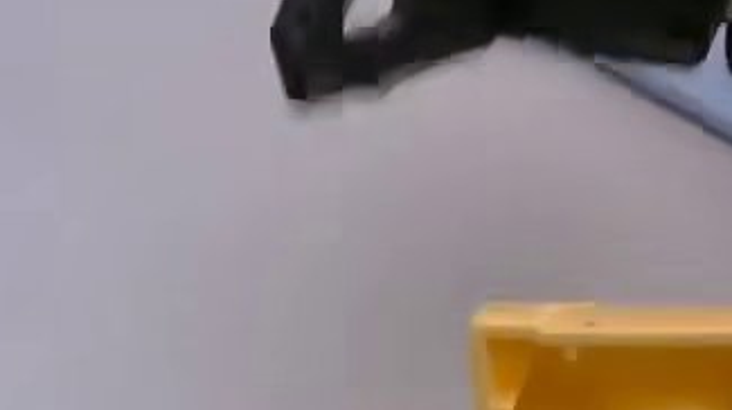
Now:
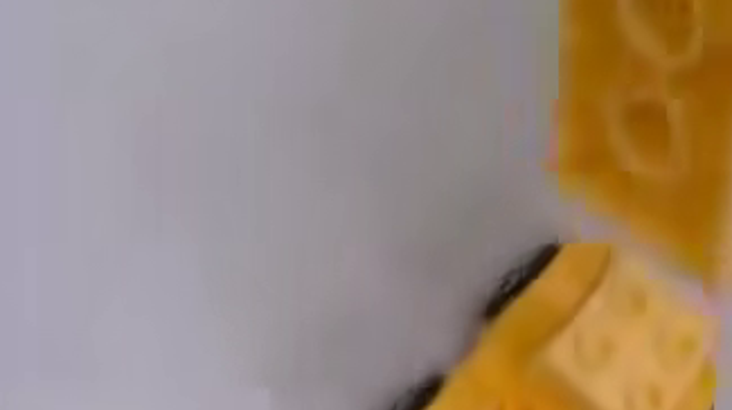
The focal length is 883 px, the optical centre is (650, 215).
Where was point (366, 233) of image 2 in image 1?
out of view
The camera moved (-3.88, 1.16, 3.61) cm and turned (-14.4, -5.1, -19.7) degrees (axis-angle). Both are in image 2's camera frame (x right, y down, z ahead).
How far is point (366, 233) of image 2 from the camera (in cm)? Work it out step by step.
Match in image 1: out of view, so can't triangulate
Depth ≈ 22.5 cm
